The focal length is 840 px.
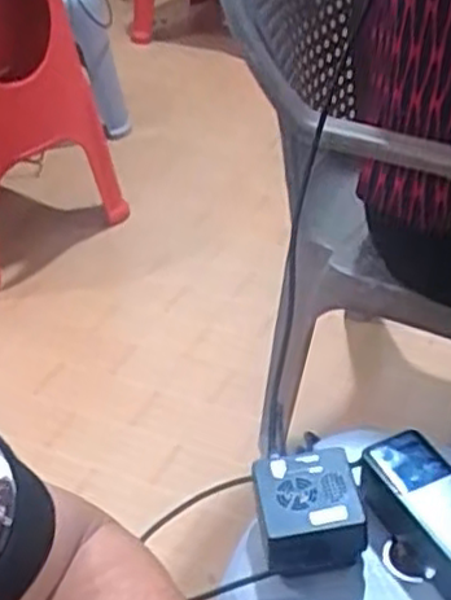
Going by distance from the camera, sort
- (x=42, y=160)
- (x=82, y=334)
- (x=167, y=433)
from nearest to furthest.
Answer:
(x=167, y=433)
(x=82, y=334)
(x=42, y=160)

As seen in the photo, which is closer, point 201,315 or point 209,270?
point 201,315

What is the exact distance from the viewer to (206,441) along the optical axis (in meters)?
1.122

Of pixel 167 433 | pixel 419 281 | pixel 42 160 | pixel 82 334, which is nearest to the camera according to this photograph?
pixel 419 281

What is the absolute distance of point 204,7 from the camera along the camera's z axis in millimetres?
2107

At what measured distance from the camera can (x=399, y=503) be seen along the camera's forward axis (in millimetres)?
609

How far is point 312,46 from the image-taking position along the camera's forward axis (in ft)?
4.166

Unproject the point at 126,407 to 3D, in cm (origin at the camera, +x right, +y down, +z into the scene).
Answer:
(-14.1, 15.3, 119.3)

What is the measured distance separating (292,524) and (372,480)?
0.090m

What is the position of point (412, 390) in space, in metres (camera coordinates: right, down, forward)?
(0.279, 0.135, 1.238)

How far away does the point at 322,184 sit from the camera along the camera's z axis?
0.944m

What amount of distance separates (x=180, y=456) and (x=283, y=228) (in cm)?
60.9

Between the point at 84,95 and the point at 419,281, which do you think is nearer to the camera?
the point at 419,281

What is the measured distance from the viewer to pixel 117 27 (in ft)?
7.125

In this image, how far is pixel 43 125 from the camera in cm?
142.4

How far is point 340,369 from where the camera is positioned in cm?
130.5

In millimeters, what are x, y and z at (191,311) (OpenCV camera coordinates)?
(-56, 20, 1382)

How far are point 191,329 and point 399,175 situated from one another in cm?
62.0

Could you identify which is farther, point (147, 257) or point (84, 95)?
point (147, 257)

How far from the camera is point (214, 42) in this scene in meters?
2.112

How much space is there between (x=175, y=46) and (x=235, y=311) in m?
1.065

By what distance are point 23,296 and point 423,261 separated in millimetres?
777

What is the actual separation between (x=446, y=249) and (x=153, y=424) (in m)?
0.520
